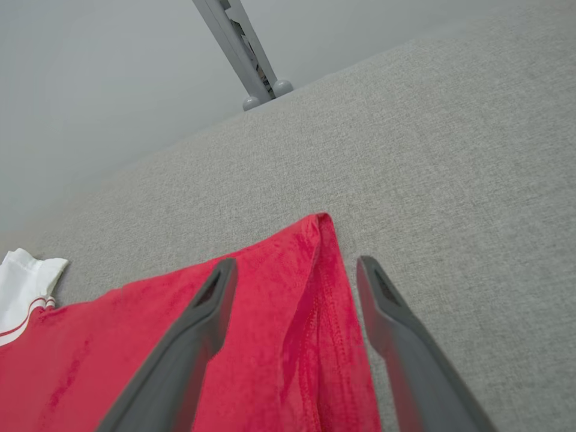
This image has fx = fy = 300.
Which is nearest the camera out of pixel 320,137 and pixel 309,353?
pixel 309,353
Compute the norm of the vector from pixel 396,260 to pixel 309,353. Give it in cm.
about 7.3 centimeters
how far is it pixel 320,137 to pixel 288,325
Give it in cm.
about 16.3 centimeters
camera to pixel 65,362 longer than camera to pixel 213,282?
yes
Can you estimate how far pixel 65,362 is from pixel 213,282? Give it in cm.
about 21.6 centimeters
How far away does pixel 288,325 sit from the point where this was shot? Give it in cm.
about 16.6 centimeters
Along the viewing direction, how far away is pixel 396,260? Give it in cm.
about 17.0 centimeters
Would pixel 518,189 be more than 8 centimeters from the camera in this shot?
yes
